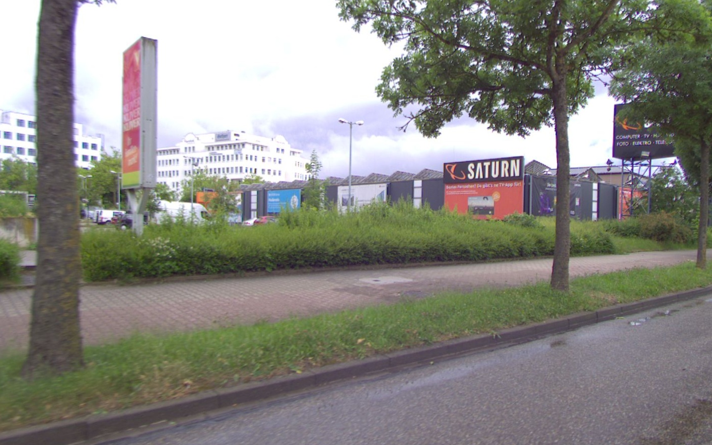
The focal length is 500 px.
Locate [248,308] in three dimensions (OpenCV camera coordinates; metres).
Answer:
(-1.70, 1.33, 8.02)

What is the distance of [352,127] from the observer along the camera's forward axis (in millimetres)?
26225

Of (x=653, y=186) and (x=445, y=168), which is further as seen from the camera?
(x=445, y=168)

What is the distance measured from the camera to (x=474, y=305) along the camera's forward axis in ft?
25.2

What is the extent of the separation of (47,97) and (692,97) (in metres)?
16.6

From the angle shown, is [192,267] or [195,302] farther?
[192,267]

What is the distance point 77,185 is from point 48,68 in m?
0.93

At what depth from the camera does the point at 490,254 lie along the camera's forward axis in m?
17.4

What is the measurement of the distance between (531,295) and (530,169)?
1375 inches

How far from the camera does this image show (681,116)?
50.6 feet

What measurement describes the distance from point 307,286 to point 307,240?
107 inches

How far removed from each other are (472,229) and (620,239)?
36.7ft

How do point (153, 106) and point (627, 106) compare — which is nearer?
point (153, 106)

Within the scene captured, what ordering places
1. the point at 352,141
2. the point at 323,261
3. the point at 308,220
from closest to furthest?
the point at 323,261, the point at 308,220, the point at 352,141

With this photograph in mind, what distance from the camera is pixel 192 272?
36.2ft

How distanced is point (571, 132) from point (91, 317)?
8.81 m

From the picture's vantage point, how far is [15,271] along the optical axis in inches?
369

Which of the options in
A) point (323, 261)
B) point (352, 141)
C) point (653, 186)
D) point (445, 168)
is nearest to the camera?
point (323, 261)

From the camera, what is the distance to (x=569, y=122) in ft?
38.3

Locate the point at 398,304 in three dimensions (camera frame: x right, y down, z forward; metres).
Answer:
(0.66, 1.21, 7.70)

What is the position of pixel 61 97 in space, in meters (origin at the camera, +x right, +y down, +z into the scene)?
(-2.43, -0.99, 4.21)

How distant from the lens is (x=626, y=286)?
10.3 m

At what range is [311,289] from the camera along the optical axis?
1006 cm
